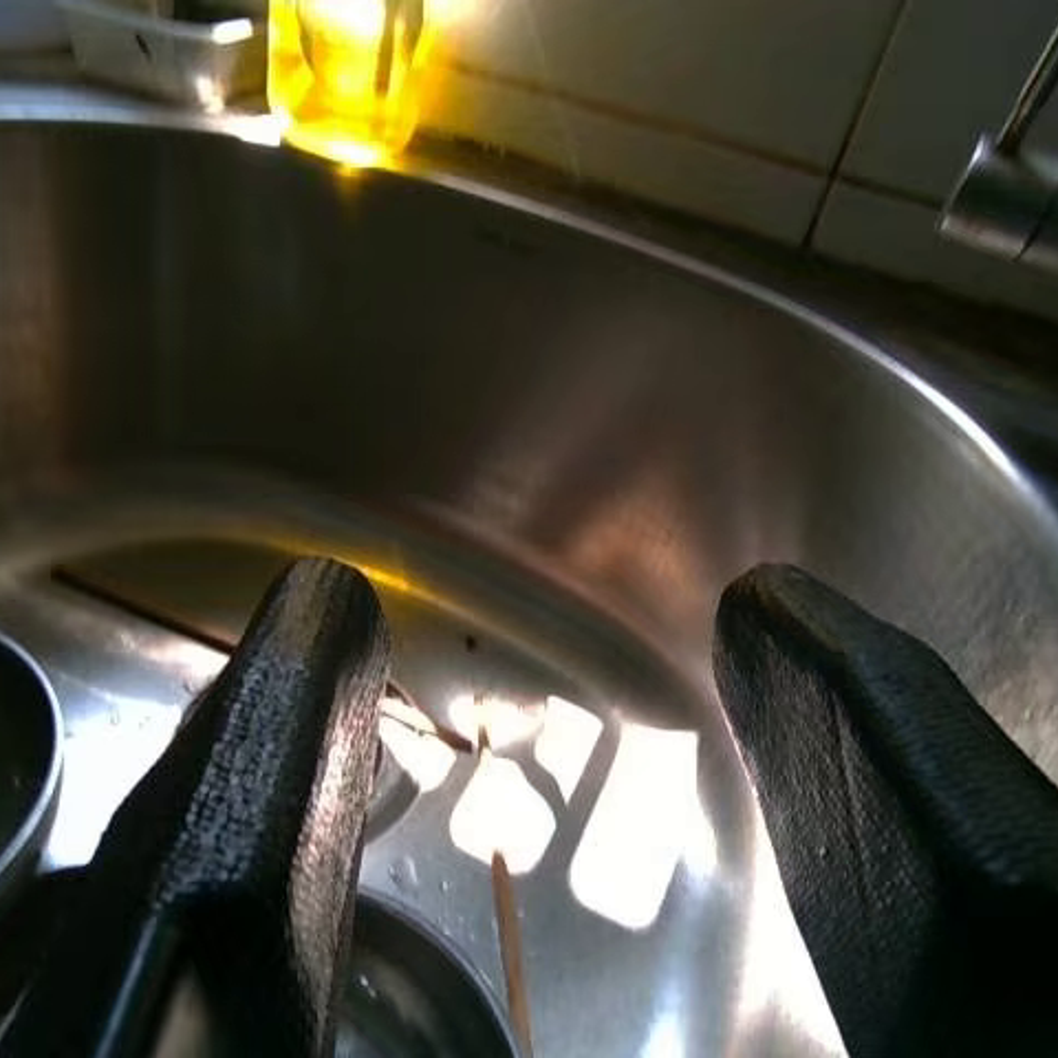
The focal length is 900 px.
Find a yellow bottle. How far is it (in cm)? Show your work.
Pixel: (349, 60)
Endpoints: (267, 82), (422, 82)
Size in pixels = 422 − 267 = 155 px
True size ≈ 7.6 cm
Distance from the camera = focal length × true size / size in pixels = 900 × 7.6 / 155 = 44.1 cm
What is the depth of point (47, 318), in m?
0.41
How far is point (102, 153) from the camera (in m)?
0.39
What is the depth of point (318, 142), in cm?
40.9
